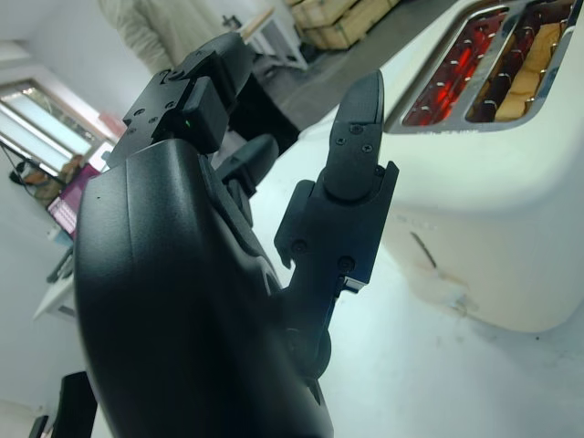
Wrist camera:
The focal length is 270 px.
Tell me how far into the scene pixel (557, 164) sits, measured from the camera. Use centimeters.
The depth is 10.7 centimeters.

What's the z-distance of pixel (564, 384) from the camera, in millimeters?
Its depth is about 166 millimeters.

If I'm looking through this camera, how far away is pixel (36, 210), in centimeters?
Roughly 207.1 centimeters from the viewpoint.

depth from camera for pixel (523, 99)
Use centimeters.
Around 15.0 centimeters.

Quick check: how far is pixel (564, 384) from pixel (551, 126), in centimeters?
Straight line: 17.1 centimeters.

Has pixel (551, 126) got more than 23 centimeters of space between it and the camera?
No.

